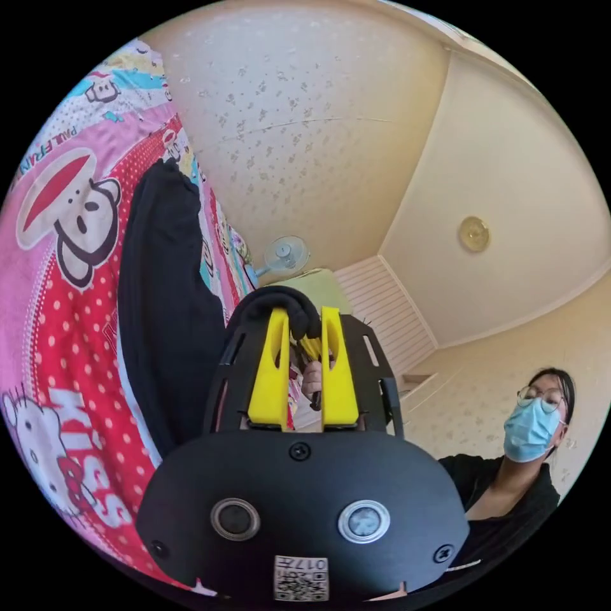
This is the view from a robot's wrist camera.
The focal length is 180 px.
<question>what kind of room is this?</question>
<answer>it looks like a bedroom with patterned wallpaper.</answer>
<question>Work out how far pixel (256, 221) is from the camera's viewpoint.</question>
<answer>approximately 4.9 ft</answer>
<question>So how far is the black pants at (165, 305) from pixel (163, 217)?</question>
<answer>approximately 0.7 ft</answer>
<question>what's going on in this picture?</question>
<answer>a gripper with two jaws is holding part of a dark garment laid on a bed with cartoon-print bedding, while a person in glasses and a face mask is off to the right.</answer>
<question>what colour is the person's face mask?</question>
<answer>it's light blue.</answer>
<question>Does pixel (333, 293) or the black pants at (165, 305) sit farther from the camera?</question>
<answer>pixel (333, 293)</answer>
